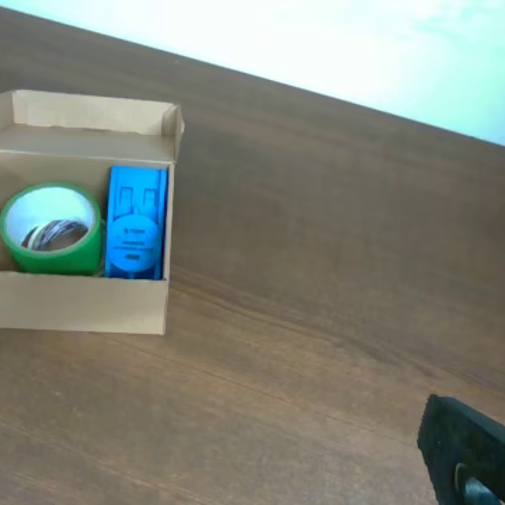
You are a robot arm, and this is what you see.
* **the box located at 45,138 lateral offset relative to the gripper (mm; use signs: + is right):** -164
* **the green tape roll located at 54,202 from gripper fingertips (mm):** 384
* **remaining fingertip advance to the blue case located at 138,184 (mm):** 351
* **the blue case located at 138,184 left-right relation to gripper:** left
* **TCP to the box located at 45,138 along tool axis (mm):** 384
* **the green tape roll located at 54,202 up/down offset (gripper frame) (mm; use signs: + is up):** -69
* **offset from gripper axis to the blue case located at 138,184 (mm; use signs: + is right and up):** -69, -52
